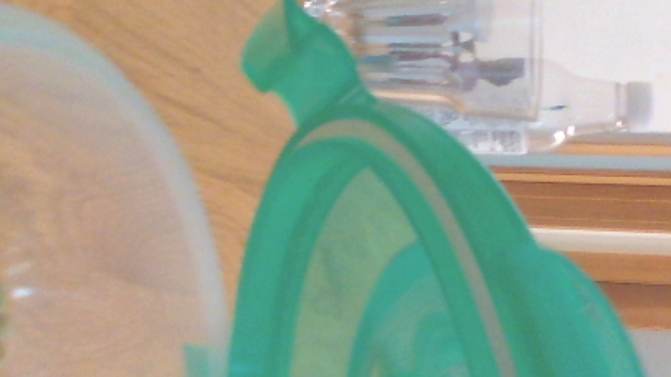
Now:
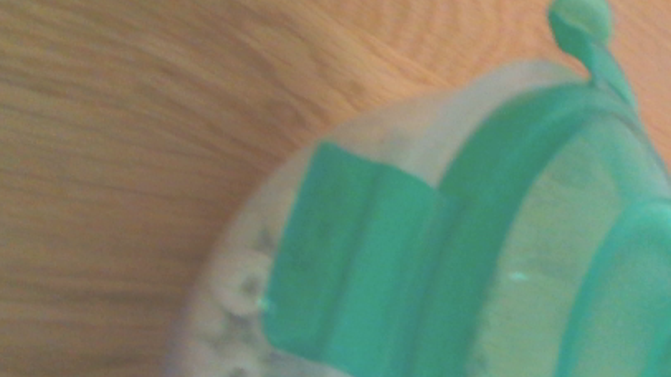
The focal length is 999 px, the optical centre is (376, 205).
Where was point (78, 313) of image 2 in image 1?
out of view
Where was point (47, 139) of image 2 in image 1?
out of view
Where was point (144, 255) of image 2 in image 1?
out of view
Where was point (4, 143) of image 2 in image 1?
out of view
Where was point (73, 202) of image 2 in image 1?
out of view
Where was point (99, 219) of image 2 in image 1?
out of view
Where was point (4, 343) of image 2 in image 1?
out of view
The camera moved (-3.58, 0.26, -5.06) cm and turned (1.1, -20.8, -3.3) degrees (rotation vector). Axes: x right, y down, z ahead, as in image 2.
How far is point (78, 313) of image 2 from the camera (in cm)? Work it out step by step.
Match in image 1: out of view, so can't triangulate
Depth by eye ≈ 22.5 cm
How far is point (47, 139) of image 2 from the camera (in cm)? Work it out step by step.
Match in image 1: out of view, so can't triangulate
Depth by eye ≈ 21.5 cm
